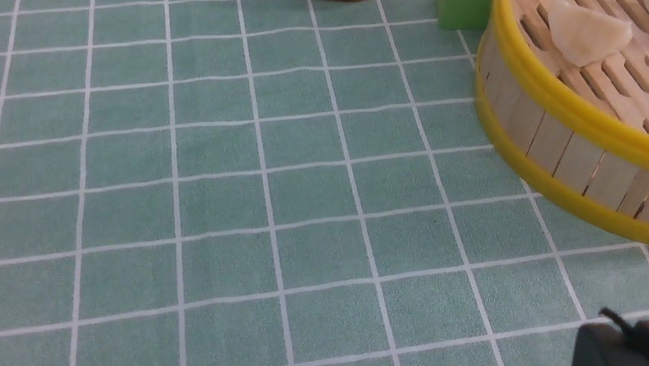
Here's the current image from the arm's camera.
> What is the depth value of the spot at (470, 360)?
32.5 centimetres.
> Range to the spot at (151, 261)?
35.7 centimetres.
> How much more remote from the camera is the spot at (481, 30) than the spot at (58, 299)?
13.7 centimetres.
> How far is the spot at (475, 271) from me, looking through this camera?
35.6 centimetres.
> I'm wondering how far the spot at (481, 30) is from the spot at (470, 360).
24.6 centimetres.
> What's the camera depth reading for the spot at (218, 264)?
35.6 centimetres.
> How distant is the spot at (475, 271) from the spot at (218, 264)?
13.1 centimetres.
